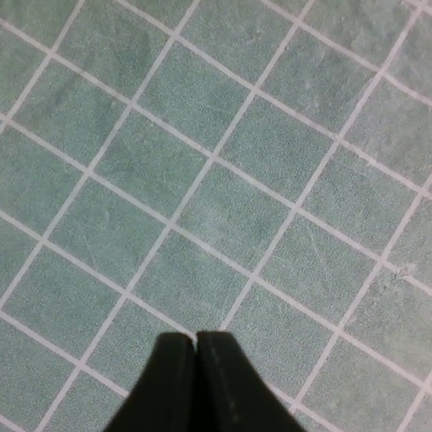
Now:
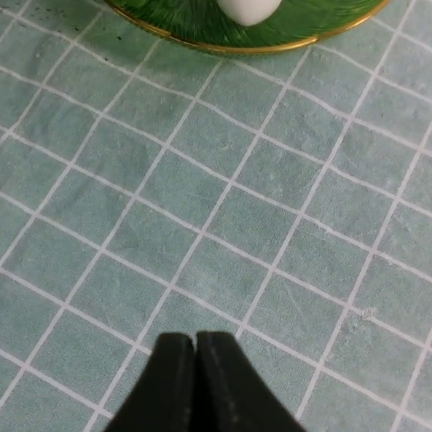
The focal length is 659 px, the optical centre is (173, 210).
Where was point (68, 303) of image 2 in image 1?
[47, 238]
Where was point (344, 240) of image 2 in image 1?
[388, 176]
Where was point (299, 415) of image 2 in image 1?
[306, 388]
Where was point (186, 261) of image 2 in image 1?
[191, 194]
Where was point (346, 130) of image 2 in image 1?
[413, 22]
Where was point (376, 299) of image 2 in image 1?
[418, 253]
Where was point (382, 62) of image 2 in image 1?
out of view
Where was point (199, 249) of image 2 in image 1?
[208, 179]
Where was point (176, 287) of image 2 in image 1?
[177, 226]
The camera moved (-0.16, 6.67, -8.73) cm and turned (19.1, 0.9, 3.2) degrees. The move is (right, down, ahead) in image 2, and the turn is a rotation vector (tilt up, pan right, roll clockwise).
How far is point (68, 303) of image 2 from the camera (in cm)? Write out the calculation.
In image 1: (47, 238)
Lens distortion: small
Corrected for the turn = (47, 238) rotated by (-19.1, -0.9, -3.2) degrees = (35, 479)
Parallax in y = 479 − 303 = 176 px
Pixels from centre = 479 − 210 = 269 px
Depth = (focal length × move down − pixels from centre × move ahead) / parallax = (659 × 6.67 − 269 × (-8.73)) / 176 = (4395.53 − (-2348.37)) / 176 = 6743.9 / 176 = 38.3 cm
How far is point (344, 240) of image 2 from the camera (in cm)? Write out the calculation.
In image 1: (388, 176)
Lens distortion: small
Corrected for the turn = (388, 176) rotated by (-19.1, -0.9, -3.2) degrees = (388, 388)
Parallax in y = 388 − 240 = 148 px
Pixels from centre = 388 − 210 = 178 px
Depth = (focal length × move down − pixels from centre × move ahead) / parallax = (659 × 6.67 − 178 × (-8.73)) / 148 = (4395.53 − (-1553.94)) / 148 = 5949.47 / 148 = 40.2 cm
